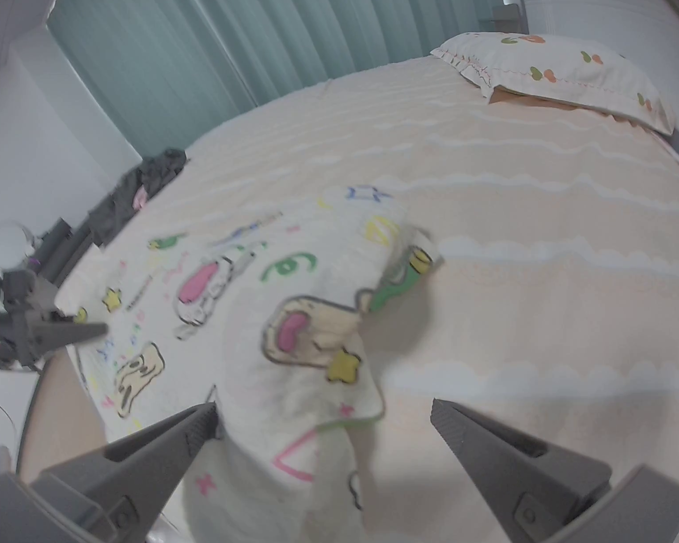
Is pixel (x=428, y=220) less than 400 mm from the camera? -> yes
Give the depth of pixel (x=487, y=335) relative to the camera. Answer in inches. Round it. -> 4 in
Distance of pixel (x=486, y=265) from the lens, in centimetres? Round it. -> 12 cm
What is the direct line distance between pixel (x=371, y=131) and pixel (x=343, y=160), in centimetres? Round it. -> 8 cm
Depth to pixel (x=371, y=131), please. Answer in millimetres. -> 291 mm
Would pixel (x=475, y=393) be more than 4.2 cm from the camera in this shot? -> yes
